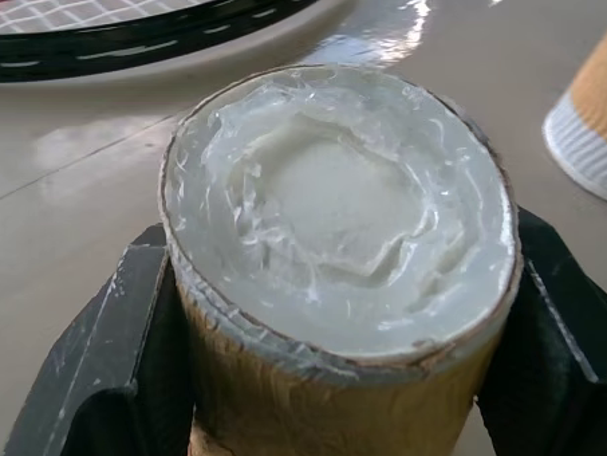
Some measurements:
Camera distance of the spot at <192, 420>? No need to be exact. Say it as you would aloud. seventy-eight millimetres
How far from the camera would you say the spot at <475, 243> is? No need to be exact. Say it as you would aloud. sixty-eight millimetres
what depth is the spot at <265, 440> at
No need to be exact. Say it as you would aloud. sixty-nine millimetres
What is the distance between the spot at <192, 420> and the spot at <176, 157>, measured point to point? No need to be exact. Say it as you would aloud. thirty-eight millimetres
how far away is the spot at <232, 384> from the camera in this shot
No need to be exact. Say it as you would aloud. sixty-six millimetres
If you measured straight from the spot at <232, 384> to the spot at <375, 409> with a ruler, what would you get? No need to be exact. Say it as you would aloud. eighteen millimetres
